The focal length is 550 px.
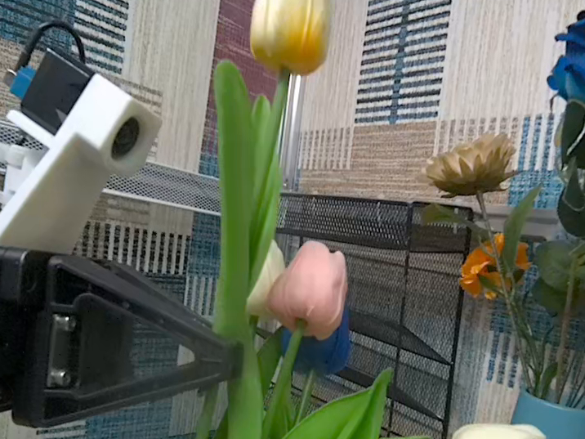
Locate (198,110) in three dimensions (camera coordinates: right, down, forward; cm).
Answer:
(-14.4, -15.1, 91.3)

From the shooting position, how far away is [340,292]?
245mm

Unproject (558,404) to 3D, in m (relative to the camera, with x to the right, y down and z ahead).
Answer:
(0.233, 0.151, 0.452)

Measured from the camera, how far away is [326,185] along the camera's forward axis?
939mm

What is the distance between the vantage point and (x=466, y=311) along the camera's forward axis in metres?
0.719

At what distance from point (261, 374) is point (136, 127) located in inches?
4.82

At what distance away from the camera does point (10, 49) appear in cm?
73.9

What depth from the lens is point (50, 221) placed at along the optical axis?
0.253 m

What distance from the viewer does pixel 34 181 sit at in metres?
0.238

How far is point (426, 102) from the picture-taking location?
2.624 feet

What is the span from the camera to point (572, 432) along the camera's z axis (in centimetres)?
44.0

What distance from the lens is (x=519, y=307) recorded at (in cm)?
53.6

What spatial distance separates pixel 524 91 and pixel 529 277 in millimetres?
219

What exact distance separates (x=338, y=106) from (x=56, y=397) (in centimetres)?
77.2

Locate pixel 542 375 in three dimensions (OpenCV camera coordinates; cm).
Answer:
(24.2, 14.2, 50.4)
